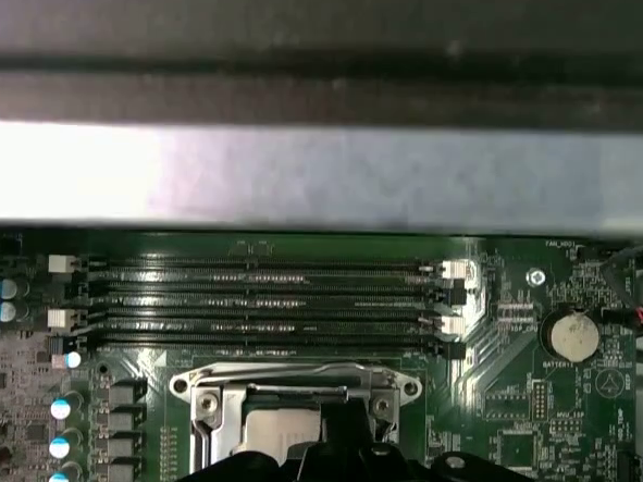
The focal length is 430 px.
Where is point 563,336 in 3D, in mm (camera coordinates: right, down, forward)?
(98, 39, 173)

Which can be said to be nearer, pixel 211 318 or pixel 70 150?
pixel 70 150

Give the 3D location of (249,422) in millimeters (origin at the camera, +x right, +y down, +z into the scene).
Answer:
(-28, 71, 166)

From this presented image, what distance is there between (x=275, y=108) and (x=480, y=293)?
16.8 cm

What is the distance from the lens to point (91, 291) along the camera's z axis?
0.169 m

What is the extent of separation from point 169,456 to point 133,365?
0.040 meters

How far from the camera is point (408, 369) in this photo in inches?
6.94

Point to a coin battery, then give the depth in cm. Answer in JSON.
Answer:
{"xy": [573, 336], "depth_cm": 17.3}

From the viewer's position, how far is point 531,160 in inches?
1.13

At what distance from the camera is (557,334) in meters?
0.173

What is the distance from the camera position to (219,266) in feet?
0.573

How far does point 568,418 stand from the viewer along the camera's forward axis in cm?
17.8

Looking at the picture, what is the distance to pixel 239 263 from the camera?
6.89 inches

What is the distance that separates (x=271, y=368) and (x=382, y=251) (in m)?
0.065

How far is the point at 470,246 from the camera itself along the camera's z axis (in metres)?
0.179

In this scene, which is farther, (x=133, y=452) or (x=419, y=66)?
(x=133, y=452)

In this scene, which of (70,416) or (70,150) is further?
(70,416)

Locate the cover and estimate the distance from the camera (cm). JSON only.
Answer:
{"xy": [281, 430], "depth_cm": 16.6}

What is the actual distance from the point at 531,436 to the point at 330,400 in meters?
0.086
